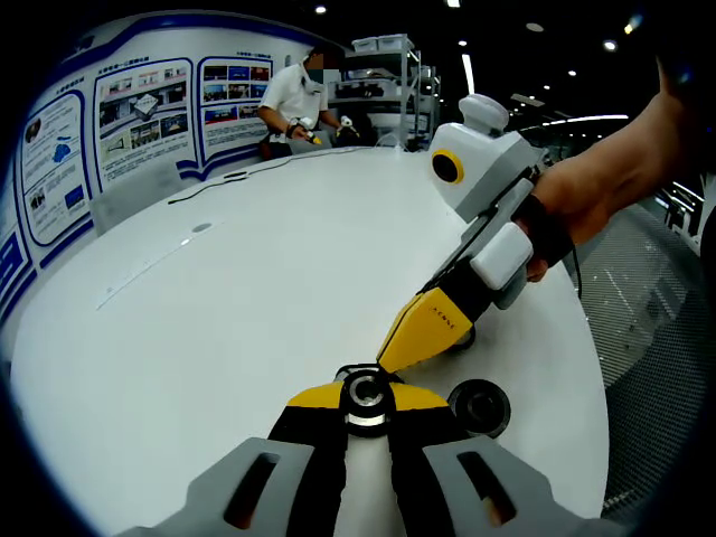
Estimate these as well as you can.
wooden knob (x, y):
not in view
